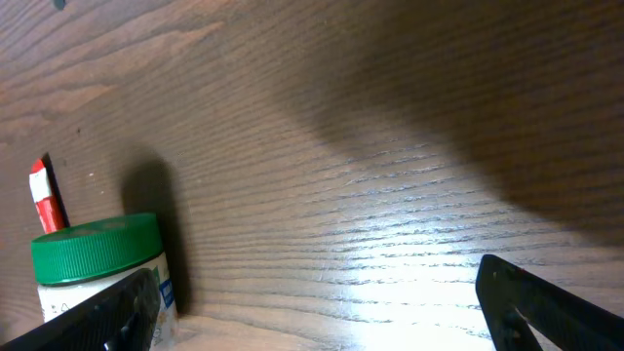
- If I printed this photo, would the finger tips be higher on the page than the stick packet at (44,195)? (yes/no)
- No
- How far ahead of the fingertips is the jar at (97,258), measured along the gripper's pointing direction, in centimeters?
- 6.2 cm
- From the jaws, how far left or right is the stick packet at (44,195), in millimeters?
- 232 mm left
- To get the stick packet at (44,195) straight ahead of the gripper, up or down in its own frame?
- Down
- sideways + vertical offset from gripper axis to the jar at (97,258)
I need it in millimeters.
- 114 mm left; 41 mm down
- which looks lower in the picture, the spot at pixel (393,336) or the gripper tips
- The spot at pixel (393,336)
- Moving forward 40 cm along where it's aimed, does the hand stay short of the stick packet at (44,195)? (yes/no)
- No
